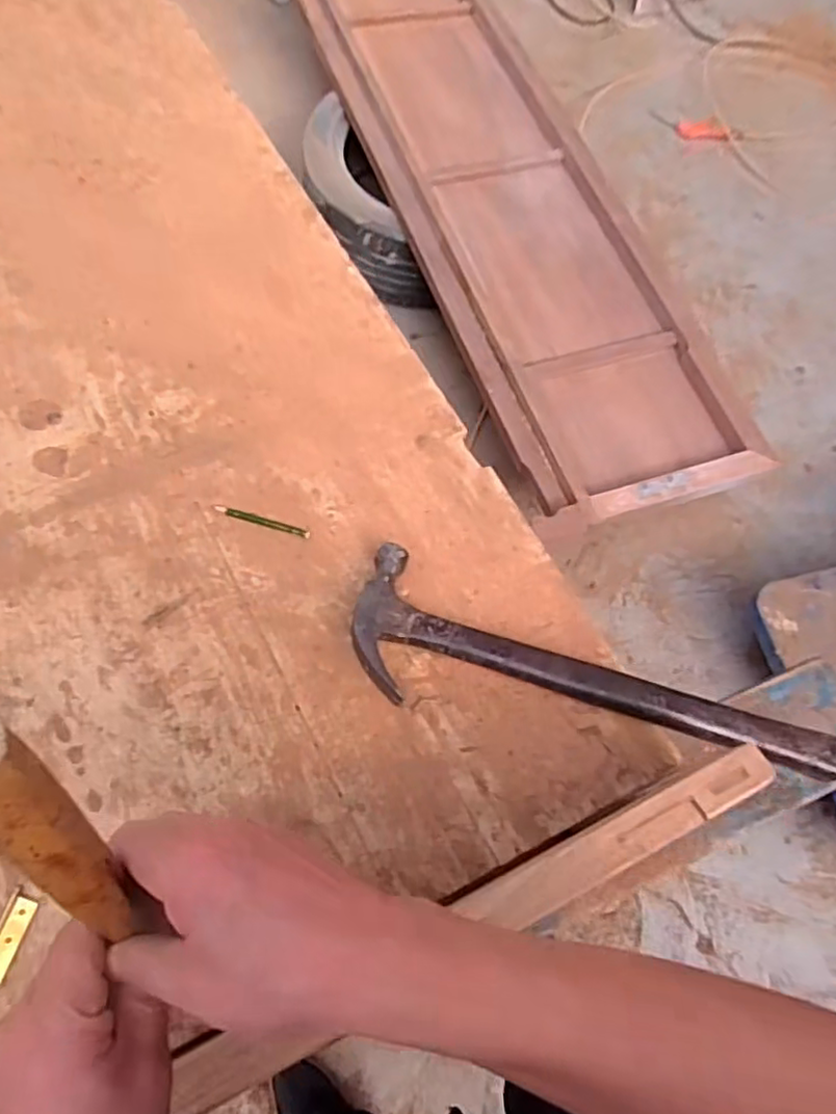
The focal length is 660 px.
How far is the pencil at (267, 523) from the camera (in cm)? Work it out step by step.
Edges: (215, 508), (308, 534)
Real size parallel to the image plane ≈ 9.0 cm
Size in pixels = sqrt((308 - 215)^2 + (534 - 508)^2) = 97 px
Distance = focal length * real size / size in pixels = 660 * 9.0 / 97 = 61.2 cm
